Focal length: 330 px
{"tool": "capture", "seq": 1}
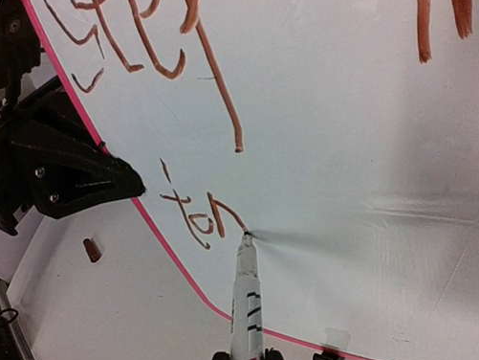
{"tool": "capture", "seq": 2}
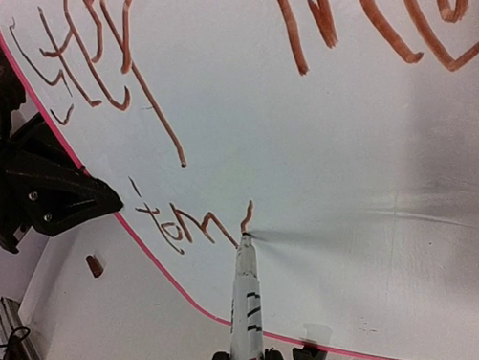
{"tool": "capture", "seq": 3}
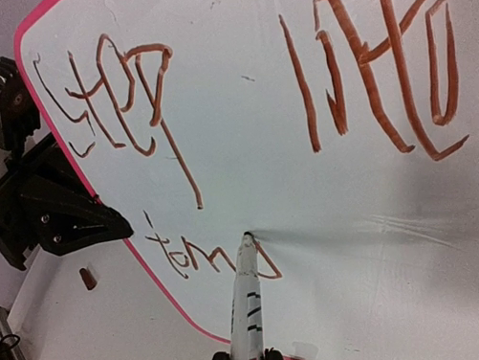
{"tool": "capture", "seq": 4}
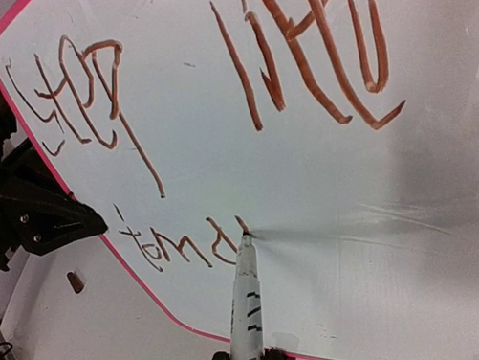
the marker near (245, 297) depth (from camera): 4.3 in.
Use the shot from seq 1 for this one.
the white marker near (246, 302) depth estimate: 4.3 in.
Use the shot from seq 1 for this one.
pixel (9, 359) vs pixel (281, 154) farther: Pixel (9, 359).
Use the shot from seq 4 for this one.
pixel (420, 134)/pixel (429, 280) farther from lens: Pixel (429, 280).
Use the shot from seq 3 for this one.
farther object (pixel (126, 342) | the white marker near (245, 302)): Pixel (126, 342).
